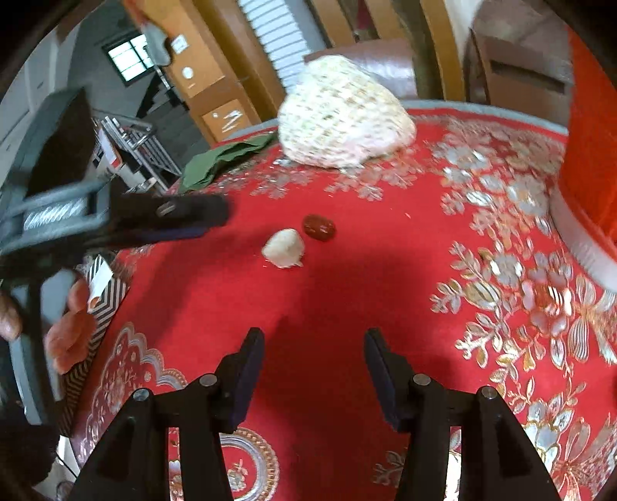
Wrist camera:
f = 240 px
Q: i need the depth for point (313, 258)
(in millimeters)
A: 184 mm
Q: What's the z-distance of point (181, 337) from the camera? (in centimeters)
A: 18.8 cm
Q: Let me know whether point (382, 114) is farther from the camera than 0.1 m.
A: yes
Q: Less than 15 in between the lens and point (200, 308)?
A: yes
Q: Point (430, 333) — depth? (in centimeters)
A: 12.1 cm
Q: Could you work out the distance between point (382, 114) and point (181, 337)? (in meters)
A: 0.295 m
